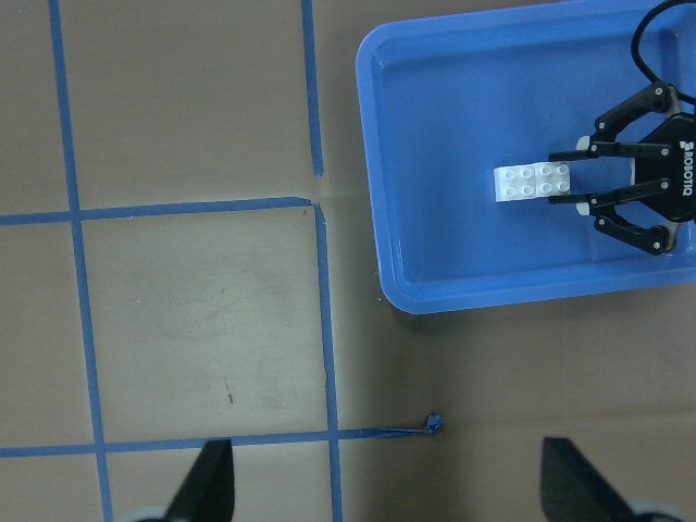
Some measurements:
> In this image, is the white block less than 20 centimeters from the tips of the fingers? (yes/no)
no
